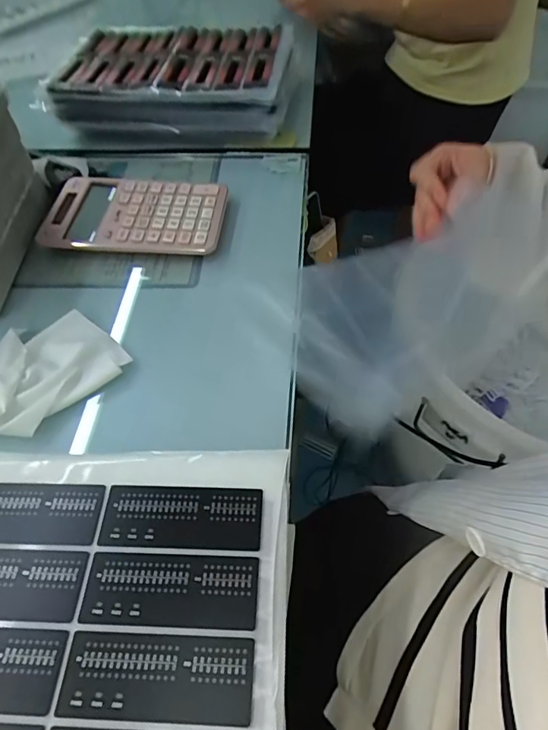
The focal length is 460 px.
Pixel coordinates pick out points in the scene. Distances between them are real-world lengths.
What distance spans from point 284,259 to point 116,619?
324 millimetres

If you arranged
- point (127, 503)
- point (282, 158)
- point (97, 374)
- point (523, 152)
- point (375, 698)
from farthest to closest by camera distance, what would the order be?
point (282, 158)
point (523, 152)
point (97, 374)
point (375, 698)
point (127, 503)

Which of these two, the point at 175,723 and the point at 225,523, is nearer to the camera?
the point at 175,723

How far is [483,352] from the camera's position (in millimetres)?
554

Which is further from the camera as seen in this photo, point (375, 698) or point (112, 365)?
point (112, 365)

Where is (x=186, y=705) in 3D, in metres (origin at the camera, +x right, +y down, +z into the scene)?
(-0.042, 0.163, 0.218)

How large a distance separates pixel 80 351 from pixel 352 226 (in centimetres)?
94.6

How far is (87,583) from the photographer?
0.25m

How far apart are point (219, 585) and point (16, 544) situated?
122 millimetres

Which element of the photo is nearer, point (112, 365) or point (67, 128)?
point (112, 365)

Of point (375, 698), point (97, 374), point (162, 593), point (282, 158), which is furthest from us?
point (282, 158)

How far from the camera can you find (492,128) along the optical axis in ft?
3.12

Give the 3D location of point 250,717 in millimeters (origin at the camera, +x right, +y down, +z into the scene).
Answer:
(-11, 167, 216)

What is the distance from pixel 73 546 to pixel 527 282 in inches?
18.43

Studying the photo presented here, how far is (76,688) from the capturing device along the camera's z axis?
0.22m

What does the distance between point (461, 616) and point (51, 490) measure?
284 mm

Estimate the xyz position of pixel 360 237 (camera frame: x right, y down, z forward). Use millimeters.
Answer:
(240, -353, 1256)

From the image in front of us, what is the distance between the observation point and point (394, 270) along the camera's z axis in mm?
458

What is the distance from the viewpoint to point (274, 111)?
0.53m

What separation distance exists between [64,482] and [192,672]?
13.3 cm

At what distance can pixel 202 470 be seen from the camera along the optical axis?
28.6cm

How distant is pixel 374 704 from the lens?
0.987 ft

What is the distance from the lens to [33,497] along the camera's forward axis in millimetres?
279
